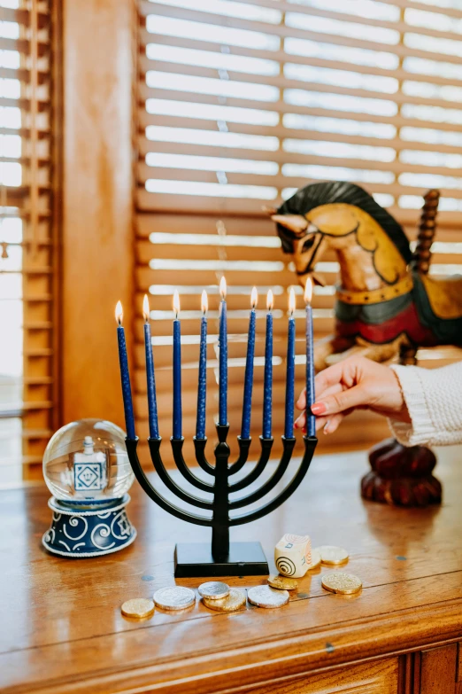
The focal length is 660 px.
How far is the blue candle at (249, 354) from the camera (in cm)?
90.5
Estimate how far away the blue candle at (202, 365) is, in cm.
88.5
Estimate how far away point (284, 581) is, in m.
0.878
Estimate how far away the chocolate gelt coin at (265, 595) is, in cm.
84.4
